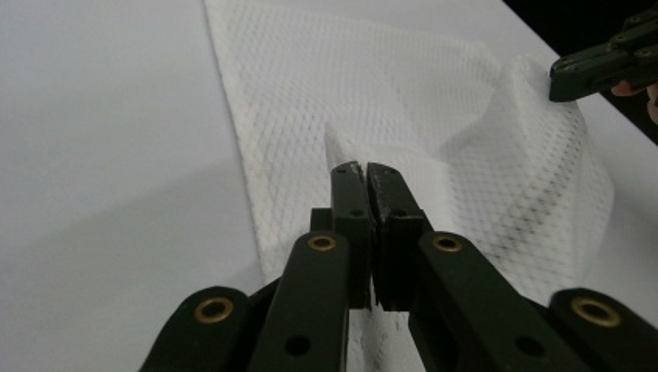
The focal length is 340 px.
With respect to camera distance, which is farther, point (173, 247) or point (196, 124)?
point (196, 124)

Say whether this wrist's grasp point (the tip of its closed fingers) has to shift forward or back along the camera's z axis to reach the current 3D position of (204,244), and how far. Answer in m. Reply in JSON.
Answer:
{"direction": "forward", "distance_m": 0.044}

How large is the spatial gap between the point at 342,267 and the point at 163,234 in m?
0.11

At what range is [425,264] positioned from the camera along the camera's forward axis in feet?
0.23

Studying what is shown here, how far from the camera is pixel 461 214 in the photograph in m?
0.21

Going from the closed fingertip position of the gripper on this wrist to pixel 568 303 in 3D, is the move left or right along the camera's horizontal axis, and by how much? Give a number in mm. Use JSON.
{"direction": "right", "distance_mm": 33}

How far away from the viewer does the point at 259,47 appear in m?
0.23

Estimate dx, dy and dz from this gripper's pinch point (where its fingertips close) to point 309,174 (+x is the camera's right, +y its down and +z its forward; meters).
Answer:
(-0.021, -0.009, 0.087)

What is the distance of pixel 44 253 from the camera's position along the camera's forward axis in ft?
0.43

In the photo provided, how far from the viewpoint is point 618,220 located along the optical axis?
12.17 inches

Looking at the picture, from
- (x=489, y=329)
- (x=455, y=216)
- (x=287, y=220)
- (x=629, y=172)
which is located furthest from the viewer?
(x=629, y=172)

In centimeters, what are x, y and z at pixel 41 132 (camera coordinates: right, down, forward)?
(-13.0, -2.4, 15.0)

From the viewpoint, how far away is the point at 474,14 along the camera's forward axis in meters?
0.40

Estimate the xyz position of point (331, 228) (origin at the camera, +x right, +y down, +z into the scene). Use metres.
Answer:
(0.001, 0.012, 0.093)

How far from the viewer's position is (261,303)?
0.227 ft

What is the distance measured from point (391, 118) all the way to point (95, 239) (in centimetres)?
19.7

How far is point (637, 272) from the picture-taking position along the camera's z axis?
283 mm

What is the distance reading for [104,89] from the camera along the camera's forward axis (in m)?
0.17

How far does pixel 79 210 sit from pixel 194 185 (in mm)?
48

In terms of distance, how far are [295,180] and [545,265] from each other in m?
0.15

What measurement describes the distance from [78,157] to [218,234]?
0.07 metres

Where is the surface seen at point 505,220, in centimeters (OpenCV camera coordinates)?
(10.0, 2.0, 19.1)

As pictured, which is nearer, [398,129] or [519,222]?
[519,222]

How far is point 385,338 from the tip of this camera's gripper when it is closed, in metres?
0.07

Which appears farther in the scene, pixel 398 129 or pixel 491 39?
pixel 491 39

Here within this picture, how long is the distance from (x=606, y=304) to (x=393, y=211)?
0.143 ft

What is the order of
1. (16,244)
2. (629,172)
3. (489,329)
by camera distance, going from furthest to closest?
(629,172), (16,244), (489,329)
